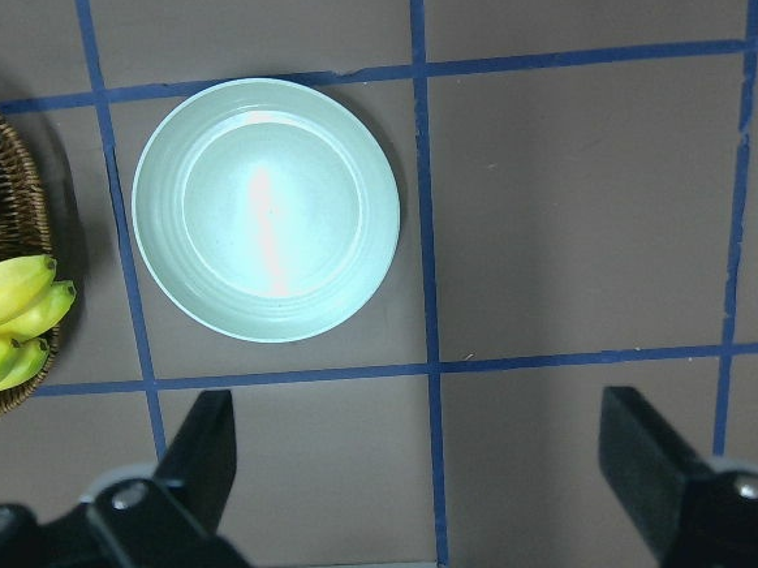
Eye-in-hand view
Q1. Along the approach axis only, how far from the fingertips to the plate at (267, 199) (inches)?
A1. 12.2 inches

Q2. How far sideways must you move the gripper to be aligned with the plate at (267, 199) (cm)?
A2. left 9.8 centimetres

